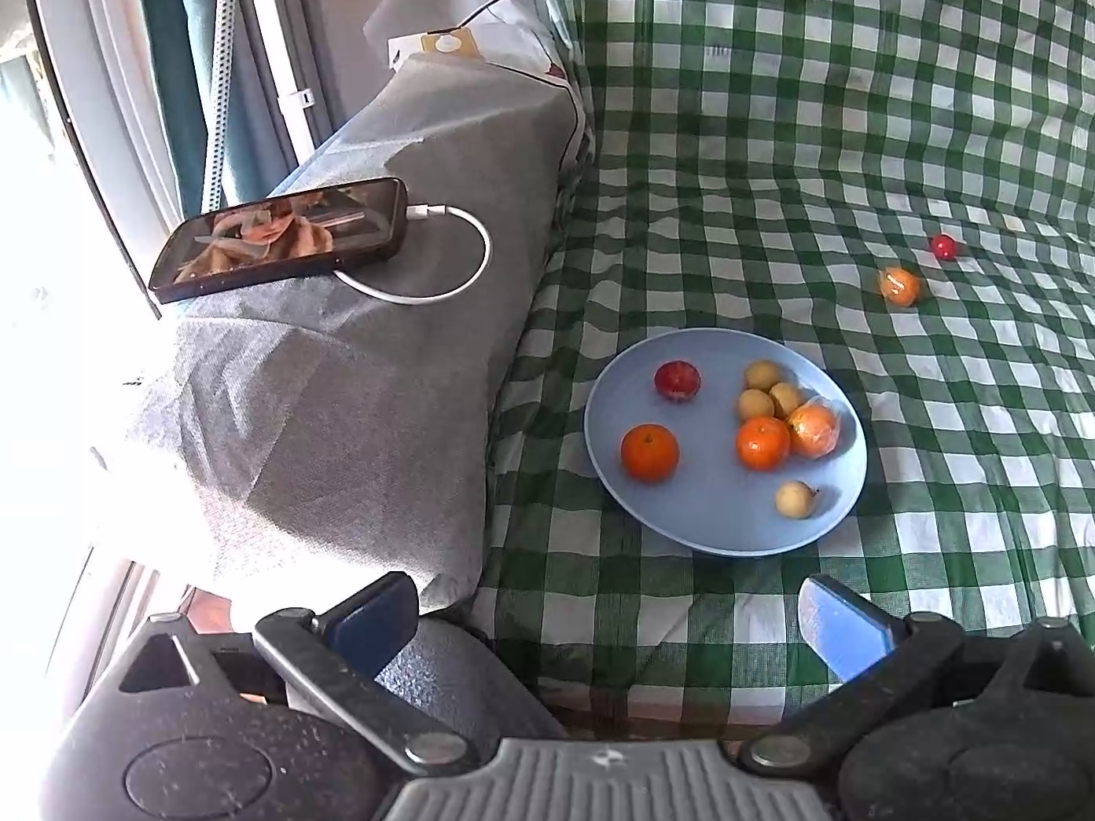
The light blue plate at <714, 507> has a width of 192 millimetres.
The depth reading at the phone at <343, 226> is 280 millimetres.
